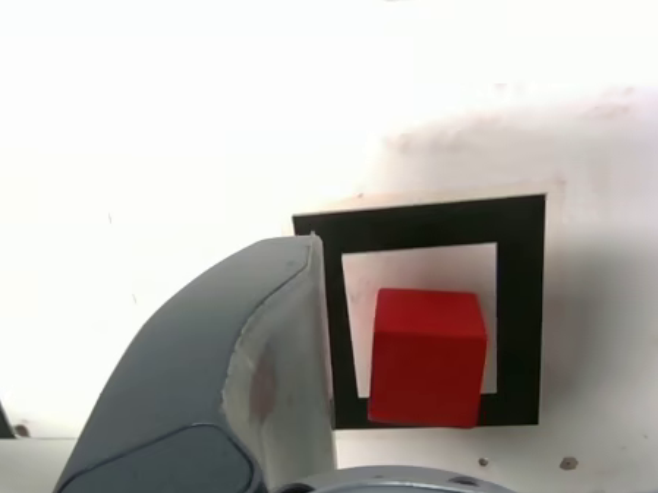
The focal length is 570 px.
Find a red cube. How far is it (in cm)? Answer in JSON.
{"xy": [431, 341], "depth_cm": 20.3}
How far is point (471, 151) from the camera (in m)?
0.21
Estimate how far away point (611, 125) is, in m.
0.20
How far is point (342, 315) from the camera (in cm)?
24.6
